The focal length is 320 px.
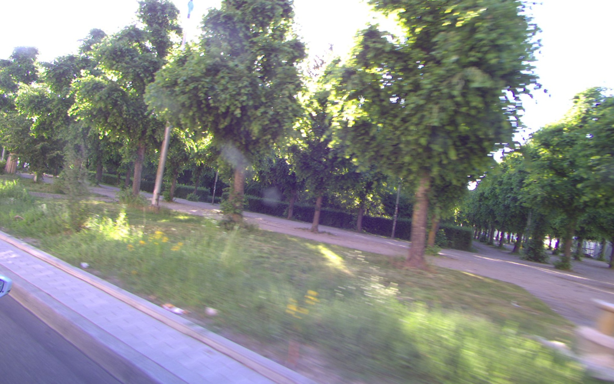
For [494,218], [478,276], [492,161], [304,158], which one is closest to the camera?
[492,161]

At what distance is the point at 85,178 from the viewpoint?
6154 millimetres

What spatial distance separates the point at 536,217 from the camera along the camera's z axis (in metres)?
22.6

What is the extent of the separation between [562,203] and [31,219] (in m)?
22.6

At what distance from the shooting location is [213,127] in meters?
10.7

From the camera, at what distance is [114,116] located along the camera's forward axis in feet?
46.3

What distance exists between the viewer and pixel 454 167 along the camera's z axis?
8549 mm

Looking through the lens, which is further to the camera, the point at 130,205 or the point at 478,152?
the point at 130,205

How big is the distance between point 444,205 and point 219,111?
404 inches

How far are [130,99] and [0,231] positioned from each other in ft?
31.8

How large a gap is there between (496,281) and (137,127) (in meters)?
15.5

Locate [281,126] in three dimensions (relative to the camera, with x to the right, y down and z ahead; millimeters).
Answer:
(-817, -2154, 9523)

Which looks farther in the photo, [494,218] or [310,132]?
[494,218]

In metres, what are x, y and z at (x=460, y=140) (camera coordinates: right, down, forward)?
(4.17, -1.58, 8.63)

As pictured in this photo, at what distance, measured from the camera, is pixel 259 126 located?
29.9 ft

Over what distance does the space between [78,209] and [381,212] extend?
2627 cm

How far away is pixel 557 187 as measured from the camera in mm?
16663

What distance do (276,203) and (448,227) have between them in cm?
1731

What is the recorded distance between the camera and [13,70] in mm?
26046

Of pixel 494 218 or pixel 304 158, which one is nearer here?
pixel 304 158

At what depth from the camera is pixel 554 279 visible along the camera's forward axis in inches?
470

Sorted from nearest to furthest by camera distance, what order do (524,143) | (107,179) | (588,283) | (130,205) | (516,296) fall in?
(516,296)
(524,143)
(588,283)
(130,205)
(107,179)

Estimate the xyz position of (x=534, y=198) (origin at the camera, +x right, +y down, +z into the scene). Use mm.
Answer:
(12989, -140, 18098)
